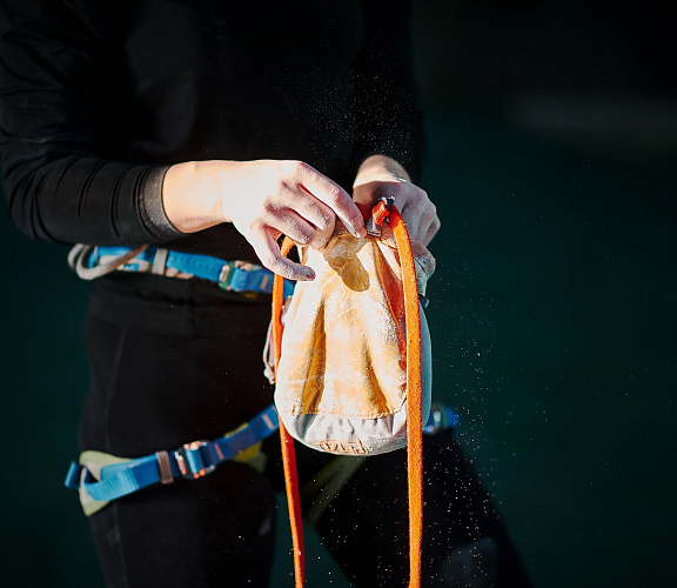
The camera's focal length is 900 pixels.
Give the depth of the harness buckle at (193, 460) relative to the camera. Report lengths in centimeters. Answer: 82 cm
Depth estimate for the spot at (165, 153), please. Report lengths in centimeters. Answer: 76 cm
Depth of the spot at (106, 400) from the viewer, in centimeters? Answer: 85 cm
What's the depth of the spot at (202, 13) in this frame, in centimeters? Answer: 71 cm
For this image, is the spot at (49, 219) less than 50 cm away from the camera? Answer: No
